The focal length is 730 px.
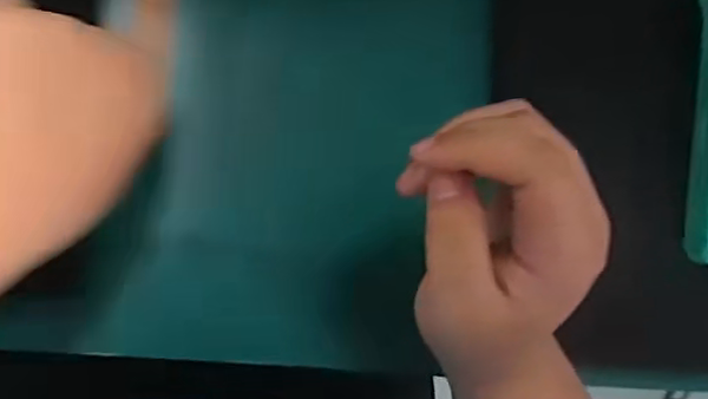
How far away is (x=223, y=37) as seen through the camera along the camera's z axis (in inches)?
18.68

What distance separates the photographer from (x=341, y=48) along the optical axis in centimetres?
45.1

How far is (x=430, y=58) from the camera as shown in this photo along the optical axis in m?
0.421

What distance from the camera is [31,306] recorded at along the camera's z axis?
1.029 ft

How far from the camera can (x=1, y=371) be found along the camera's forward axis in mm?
436

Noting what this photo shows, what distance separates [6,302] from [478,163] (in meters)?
0.214

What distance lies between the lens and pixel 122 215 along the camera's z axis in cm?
33.0

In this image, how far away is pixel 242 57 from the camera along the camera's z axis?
47.1 centimetres

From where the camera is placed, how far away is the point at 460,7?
41.4 cm

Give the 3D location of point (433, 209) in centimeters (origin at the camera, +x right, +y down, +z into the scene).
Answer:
(2.5, 0.4, 26.7)

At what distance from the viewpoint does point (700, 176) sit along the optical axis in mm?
383

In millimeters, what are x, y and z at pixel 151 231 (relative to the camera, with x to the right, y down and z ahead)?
(-97, 15, 333)

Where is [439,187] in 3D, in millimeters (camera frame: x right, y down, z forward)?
(27, -4, 268)
